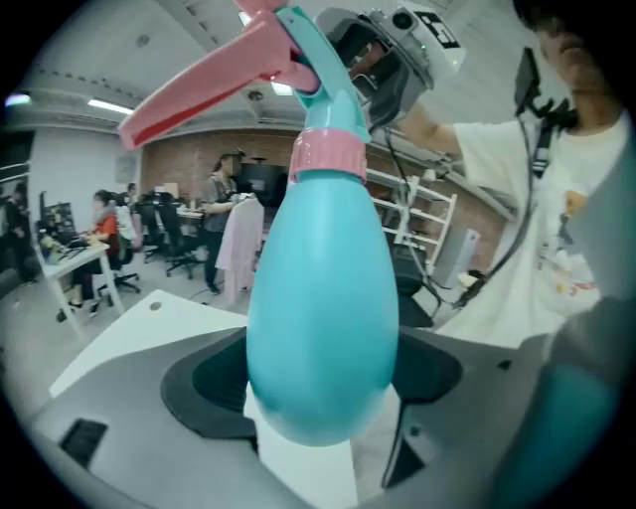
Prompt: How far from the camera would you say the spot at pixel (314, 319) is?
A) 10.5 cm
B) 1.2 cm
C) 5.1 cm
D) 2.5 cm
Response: C) 5.1 cm

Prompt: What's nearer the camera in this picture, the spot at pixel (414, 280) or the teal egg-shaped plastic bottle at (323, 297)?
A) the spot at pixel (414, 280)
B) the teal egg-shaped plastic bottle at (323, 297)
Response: B) the teal egg-shaped plastic bottle at (323, 297)

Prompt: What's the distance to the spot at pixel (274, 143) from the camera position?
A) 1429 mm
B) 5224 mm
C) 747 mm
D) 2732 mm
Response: D) 2732 mm

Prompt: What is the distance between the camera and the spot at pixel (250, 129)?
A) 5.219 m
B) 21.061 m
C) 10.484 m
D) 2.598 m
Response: D) 2.598 m

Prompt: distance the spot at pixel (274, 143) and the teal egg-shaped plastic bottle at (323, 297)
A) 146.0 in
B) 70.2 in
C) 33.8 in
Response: A) 146.0 in

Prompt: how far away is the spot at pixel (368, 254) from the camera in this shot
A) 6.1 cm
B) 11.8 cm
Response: A) 6.1 cm

